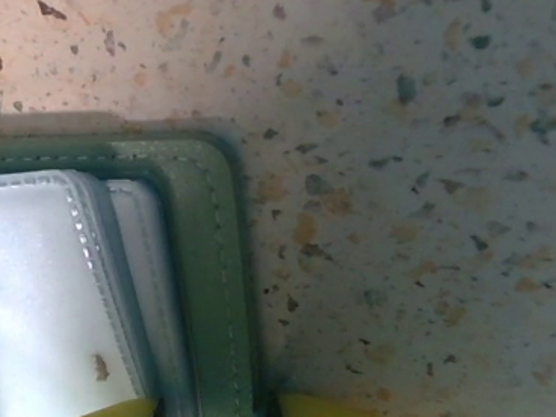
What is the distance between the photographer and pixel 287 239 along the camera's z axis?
80 mm

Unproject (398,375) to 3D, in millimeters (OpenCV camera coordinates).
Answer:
(17, 23, 86)

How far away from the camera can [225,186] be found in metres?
0.077

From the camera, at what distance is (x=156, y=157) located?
0.077 metres

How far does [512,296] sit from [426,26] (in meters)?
0.035

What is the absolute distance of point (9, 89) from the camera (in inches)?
3.14

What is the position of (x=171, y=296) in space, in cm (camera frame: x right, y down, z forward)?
(-1.5, 1.2, 8.2)

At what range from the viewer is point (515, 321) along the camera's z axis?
78mm

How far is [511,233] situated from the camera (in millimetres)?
73

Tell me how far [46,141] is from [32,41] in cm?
1.4

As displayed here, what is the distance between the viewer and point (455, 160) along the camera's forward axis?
71 mm

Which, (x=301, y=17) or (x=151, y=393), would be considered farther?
(x=151, y=393)

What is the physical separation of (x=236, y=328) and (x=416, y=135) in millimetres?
37

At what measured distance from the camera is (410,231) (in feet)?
0.248

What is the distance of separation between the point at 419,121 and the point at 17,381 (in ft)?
0.241

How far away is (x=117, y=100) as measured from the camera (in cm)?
7.7

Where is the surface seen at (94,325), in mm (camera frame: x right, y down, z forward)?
(-27, 17, 83)

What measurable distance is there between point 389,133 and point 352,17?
14mm
